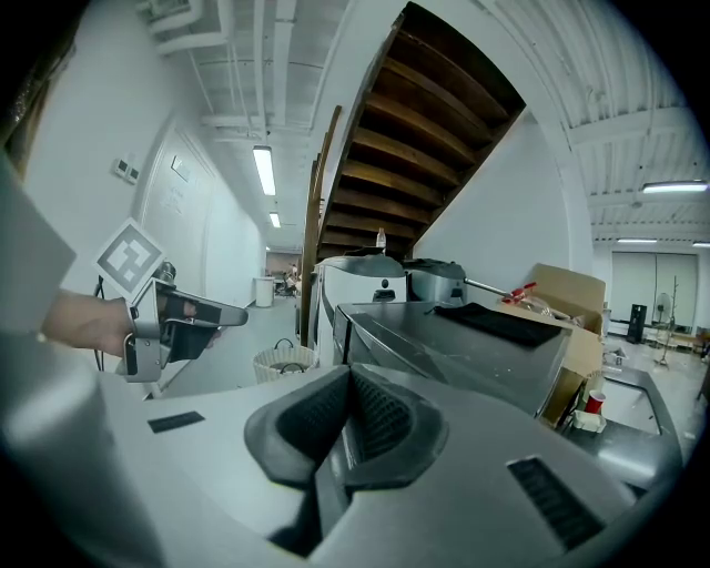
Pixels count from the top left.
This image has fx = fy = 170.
Operator: Tell me if the machine located at (465, 343) is farther away than the spot at (337, 244).
Robot: no
Operator: What is the depth value of the spot at (264, 374)? No need to be exact.
Robot: It's about 0.8 m away.
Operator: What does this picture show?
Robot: A fisheye view from a gripper in a white-walled indoor workspace, with a wooden staircase, an open cardboard box, grey equipment and a person's arm beside another gripper-like device bearing a square marker.
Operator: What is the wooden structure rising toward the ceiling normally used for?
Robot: Walking between floors
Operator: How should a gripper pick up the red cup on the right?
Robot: Grip it gently around its sides and keep it upright, so it isn't crushed and nothing inside spills.
